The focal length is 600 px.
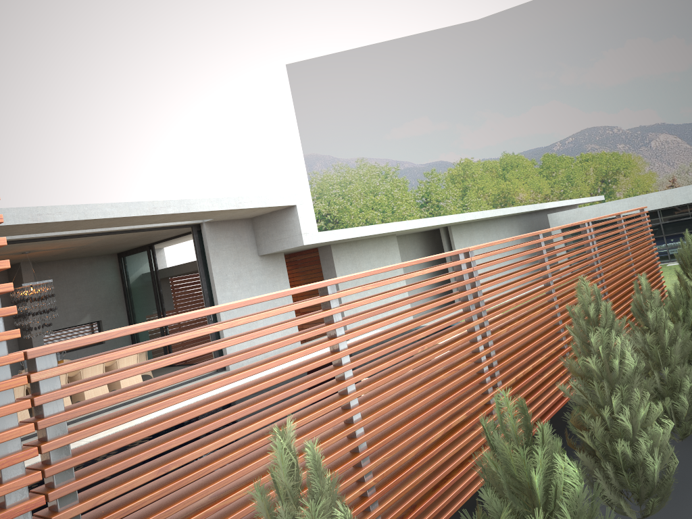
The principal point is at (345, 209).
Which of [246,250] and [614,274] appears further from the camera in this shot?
[246,250]

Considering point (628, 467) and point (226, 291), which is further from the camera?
point (226, 291)

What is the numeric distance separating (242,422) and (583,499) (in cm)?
190

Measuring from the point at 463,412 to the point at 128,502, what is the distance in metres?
2.77

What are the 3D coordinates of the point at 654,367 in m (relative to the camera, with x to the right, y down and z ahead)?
(3.14, 1.62, 6.09)

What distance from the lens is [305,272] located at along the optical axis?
1732cm

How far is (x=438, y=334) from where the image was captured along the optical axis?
15.2 feet

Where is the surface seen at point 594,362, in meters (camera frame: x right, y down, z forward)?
(1.97, 1.22, 4.74)

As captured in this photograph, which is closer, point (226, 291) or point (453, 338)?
point (453, 338)

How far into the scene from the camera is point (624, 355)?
16.0 ft

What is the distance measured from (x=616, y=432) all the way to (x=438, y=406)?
150cm

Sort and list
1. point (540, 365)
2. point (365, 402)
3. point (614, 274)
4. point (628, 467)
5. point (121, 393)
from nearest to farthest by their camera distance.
point (121, 393) < point (365, 402) < point (628, 467) < point (540, 365) < point (614, 274)

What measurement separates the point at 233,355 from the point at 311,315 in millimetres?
581

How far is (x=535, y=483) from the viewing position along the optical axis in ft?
10.6

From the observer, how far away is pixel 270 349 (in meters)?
3.11

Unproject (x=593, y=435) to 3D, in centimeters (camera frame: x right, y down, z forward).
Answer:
(196, 179, 473)

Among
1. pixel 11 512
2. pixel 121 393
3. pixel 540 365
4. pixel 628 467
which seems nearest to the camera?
pixel 11 512

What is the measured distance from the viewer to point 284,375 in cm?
315

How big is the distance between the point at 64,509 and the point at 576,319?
3.96 m

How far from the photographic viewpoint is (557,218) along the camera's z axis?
25.5 meters

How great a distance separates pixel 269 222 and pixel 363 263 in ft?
14.1

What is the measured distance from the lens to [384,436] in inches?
148

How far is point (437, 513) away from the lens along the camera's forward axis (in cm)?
395
